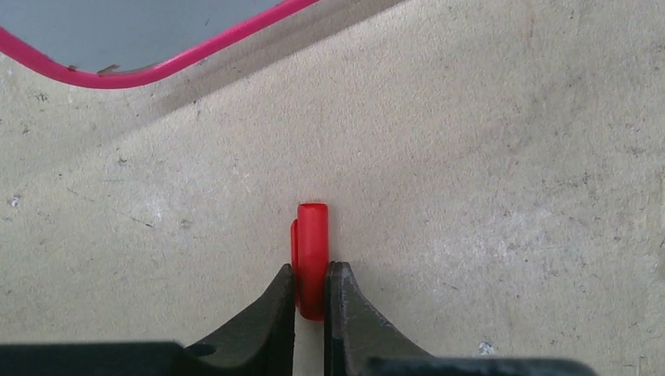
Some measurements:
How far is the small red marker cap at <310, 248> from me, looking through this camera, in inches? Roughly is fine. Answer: About 6 in.
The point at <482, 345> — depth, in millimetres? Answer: I'd estimate 152 mm.
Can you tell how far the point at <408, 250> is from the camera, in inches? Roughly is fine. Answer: It's 6 in away.
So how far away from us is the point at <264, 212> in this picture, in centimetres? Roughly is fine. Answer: 15 cm.
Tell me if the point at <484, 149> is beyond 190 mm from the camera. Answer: no
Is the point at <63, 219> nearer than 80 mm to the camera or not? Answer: no
